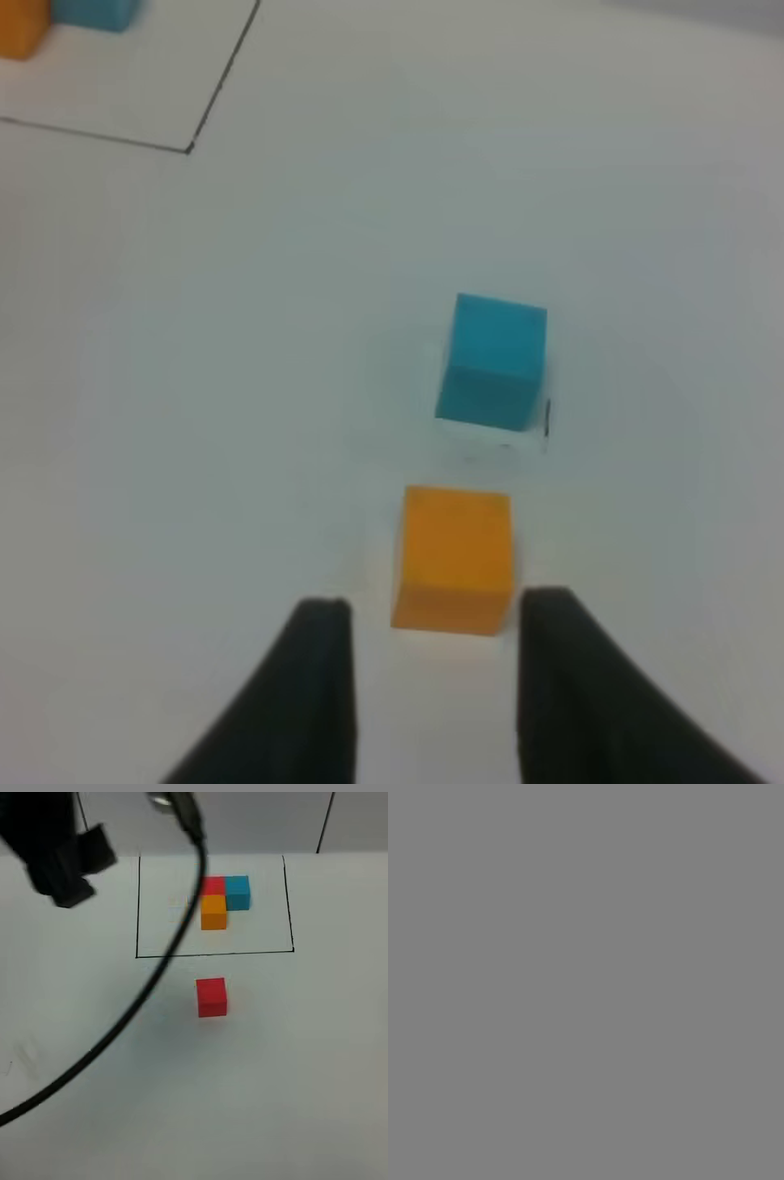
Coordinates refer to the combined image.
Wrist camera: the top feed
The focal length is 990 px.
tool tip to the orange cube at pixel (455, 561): 232 millimeters
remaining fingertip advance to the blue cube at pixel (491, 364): 282 millimeters
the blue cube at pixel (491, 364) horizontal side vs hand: Right
